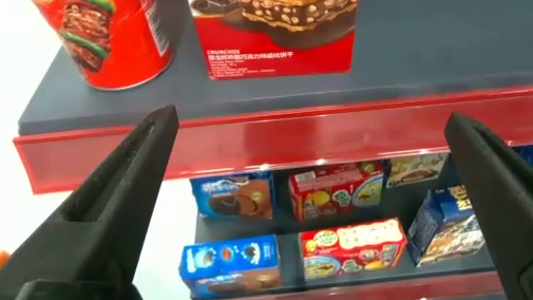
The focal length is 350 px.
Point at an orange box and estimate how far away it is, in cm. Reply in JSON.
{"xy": [350, 248], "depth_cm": 46.5}
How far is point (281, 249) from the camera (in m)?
0.53
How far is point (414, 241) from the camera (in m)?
0.50
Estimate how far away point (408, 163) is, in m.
0.57
